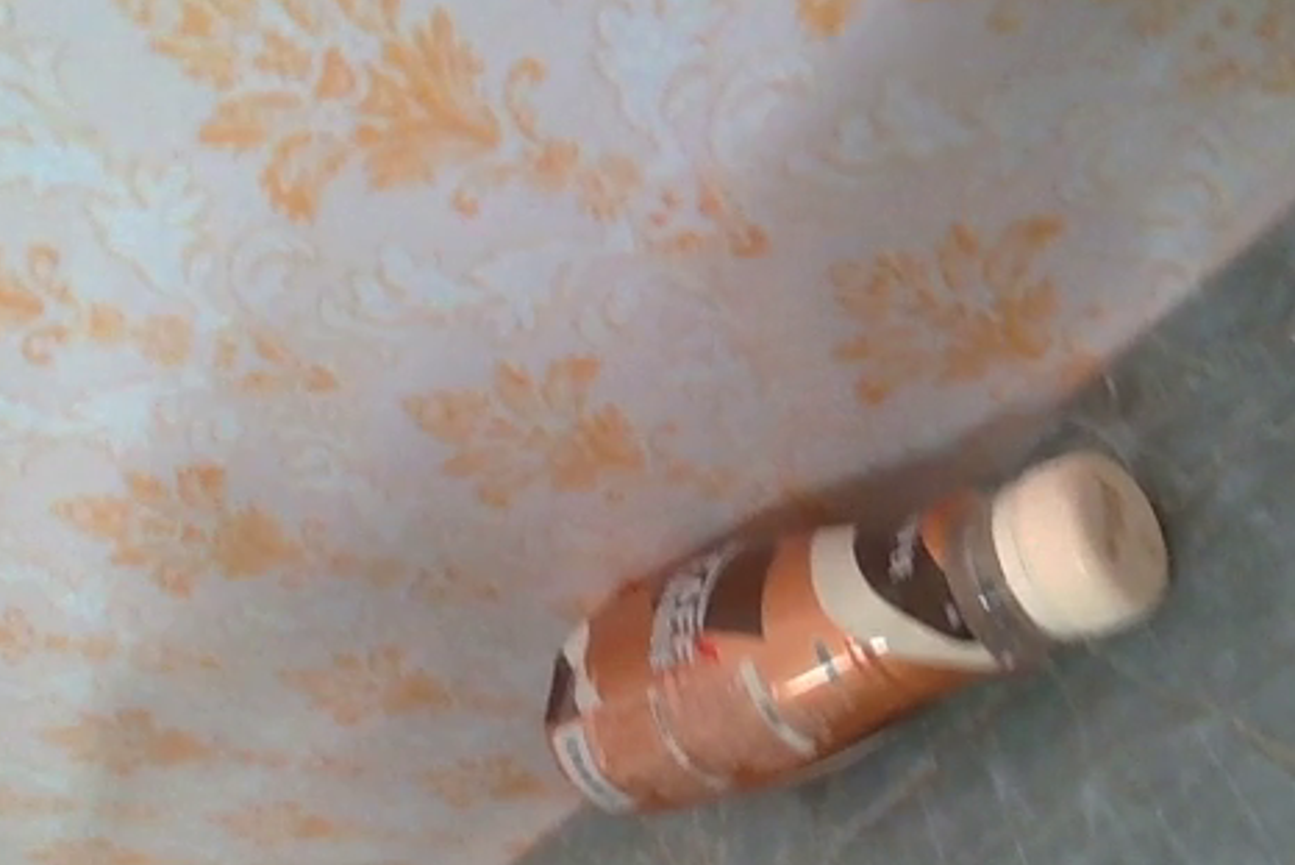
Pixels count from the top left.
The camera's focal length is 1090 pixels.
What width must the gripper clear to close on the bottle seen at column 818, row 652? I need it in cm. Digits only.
4.5
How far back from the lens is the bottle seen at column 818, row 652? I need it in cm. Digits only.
22.5
